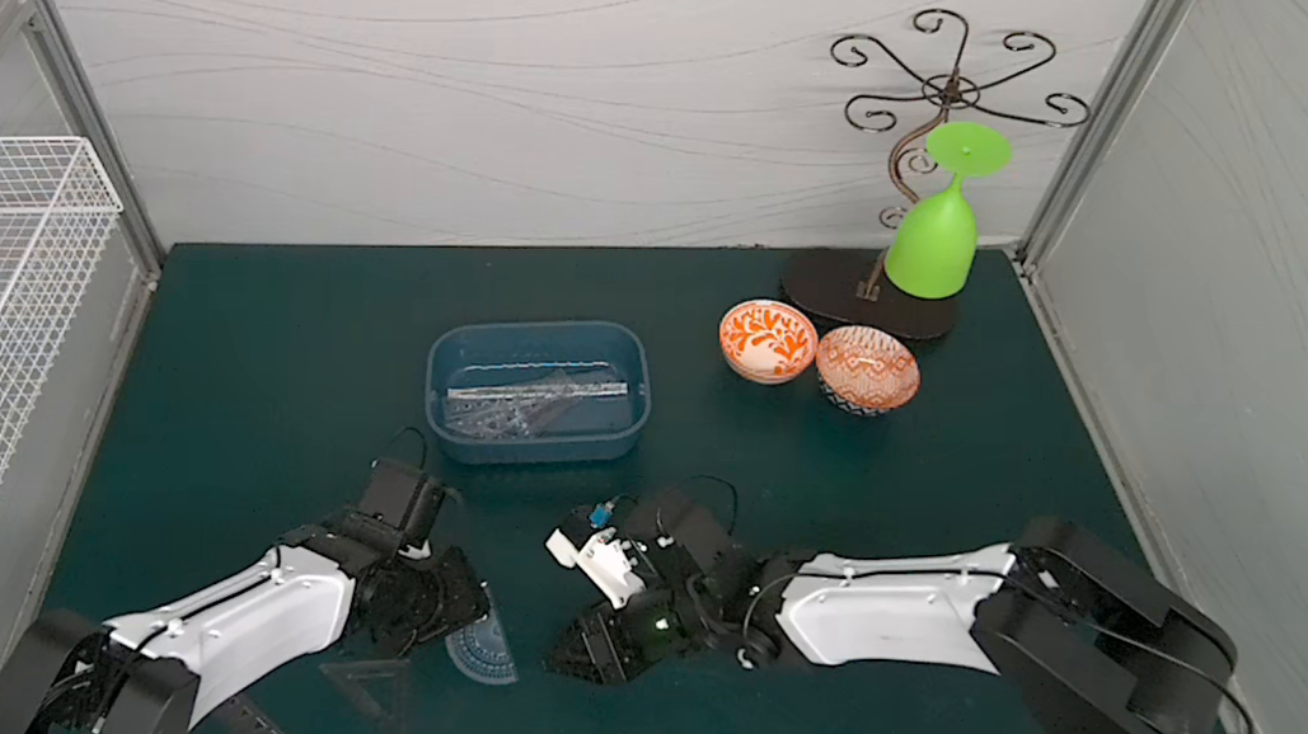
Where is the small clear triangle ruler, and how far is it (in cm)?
(388, 699), 86.8 cm
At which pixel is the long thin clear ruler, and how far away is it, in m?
(523, 391), 1.077 m
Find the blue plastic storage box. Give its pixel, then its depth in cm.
(497, 391), 108.0 cm
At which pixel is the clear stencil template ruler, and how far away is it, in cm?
(515, 412), 106.4 cm
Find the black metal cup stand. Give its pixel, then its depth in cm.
(849, 291), 117.3 cm
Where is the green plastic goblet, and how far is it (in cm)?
(934, 246), 92.8 cm
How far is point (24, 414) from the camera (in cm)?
67.9
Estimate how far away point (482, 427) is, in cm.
105.4
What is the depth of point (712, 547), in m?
0.72
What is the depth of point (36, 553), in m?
1.00
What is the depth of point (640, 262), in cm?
122.7
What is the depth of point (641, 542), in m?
0.73
